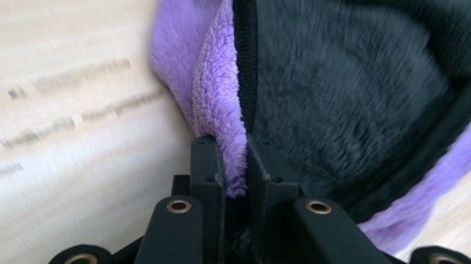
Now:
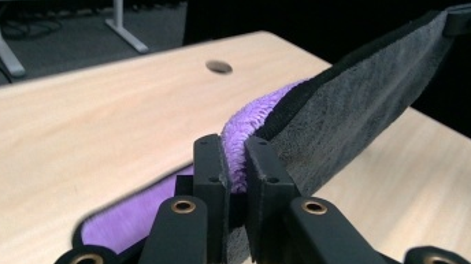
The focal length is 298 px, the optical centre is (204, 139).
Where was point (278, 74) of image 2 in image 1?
out of view
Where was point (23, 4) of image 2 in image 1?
out of view
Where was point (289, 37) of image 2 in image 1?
out of view
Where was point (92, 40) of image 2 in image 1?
out of view
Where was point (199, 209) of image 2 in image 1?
on the gripper
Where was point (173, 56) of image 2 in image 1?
out of view
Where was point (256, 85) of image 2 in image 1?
out of view
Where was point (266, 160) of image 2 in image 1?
on the gripper
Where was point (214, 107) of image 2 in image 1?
out of view
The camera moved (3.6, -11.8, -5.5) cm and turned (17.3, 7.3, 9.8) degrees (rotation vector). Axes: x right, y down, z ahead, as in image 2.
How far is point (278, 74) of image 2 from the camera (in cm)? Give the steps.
Match in image 1: out of view, so can't triangulate
Depth ≈ 55.8 cm
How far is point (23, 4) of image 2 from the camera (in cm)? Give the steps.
Match in image 1: out of view, so can't triangulate
Depth ≈ 200.4 cm
